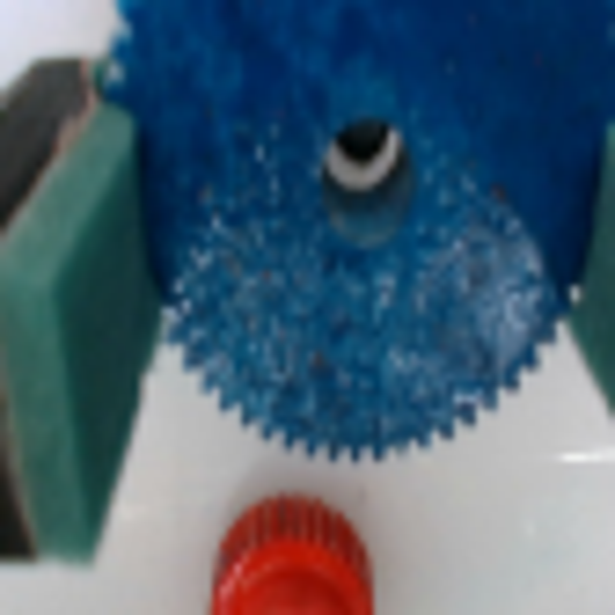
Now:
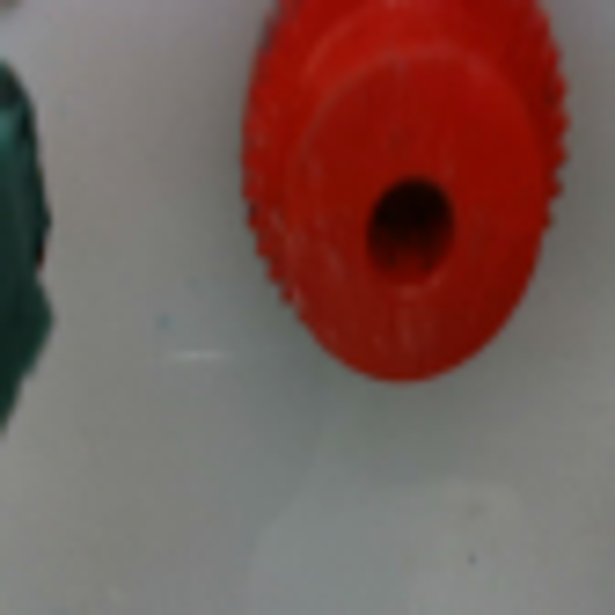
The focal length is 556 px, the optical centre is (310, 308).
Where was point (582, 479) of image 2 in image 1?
out of view
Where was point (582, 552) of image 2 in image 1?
out of view
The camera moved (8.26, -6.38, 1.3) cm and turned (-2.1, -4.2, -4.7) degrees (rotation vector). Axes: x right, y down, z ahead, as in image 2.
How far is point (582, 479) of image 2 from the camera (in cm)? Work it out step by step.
Same point in image 1: out of view, so can't triangulate
Depth ≈ 31.1 cm
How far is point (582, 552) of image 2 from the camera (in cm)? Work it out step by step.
Same point in image 1: out of view, so can't triangulate
Depth ≈ 32.8 cm
